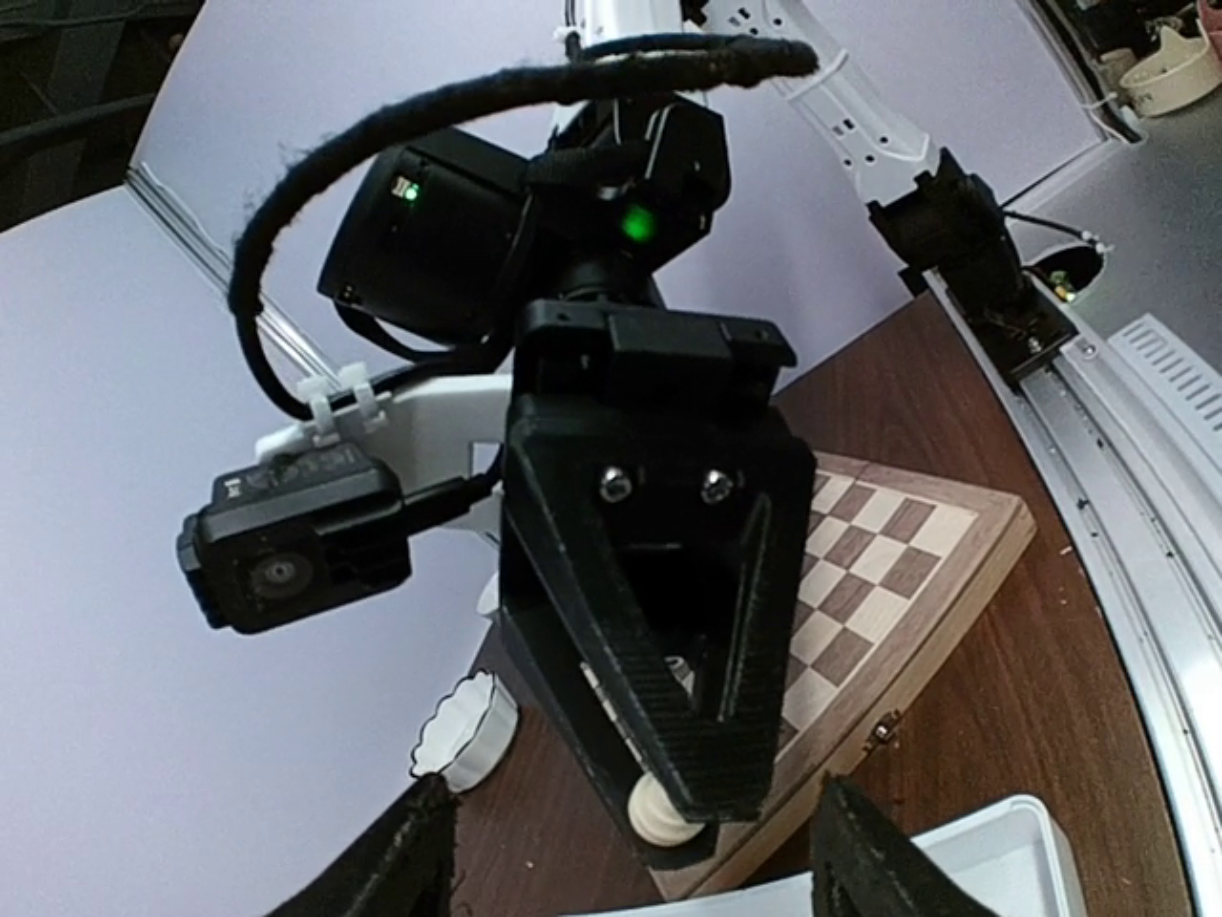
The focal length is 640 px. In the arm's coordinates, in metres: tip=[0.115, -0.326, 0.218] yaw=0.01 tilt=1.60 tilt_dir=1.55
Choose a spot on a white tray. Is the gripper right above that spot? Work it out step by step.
White tray: at (1007, 854)
Spot straight below the gripper: (660, 826)
Error right in the picture ≈ 0.020 m
Error up in the picture ≈ 0.061 m (measured parallel to the ground, though from here the point appears below the landing spot)
Picture right, in the arm's axes = (cos(yaw), sin(yaw)) = (cos(0.01), sin(0.01)) = (1.000, 0.010)
Picture up, in the arm's axes = (-sin(yaw), cos(yaw)) = (-0.010, 1.000)
Move = error right × picture right + error up × picture up = 0.020 × (1.000, 0.010) + 0.061 × (-0.010, 1.000) = (0.019, 0.061) m
Target = tip + move = (0.115, -0.326) + (0.019, 0.061) = (0.134, -0.265) m
Distance to move = √(0.019² + 0.061²) = 0.064 m
Lined up (within 0.02 m)? 0.064 ≥ 0.02, so no
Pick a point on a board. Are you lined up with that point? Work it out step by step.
Board: at (909, 553)
Spot straight below the gripper: (660, 826)
Error right in the picture ≈ 0.057 m
Error up in the picture ≈ 0.238 m
Picture right, in the arm's axes = (cos(yaw), sin(yaw)) = (cos(0.01), sin(0.01)) = (1.000, 0.010)
Picture up, in the arm's axes = (-sin(yaw), cos(yaw)) = (-0.010, 1.000)
Move = error right × picture right + error up × picture up = 0.057 × (1.000, 0.010) + 0.238 × (-0.010, 1.000) = (0.055, 0.239) m
Target = tip + move = (0.115, -0.326) + (0.055, 0.239) = (0.170, -0.087) m
Distance to move = √(0.055² + 0.239²) = 0.245 m
Lined up (within 0.02 m)? 0.245 ≥ 0.02, so no
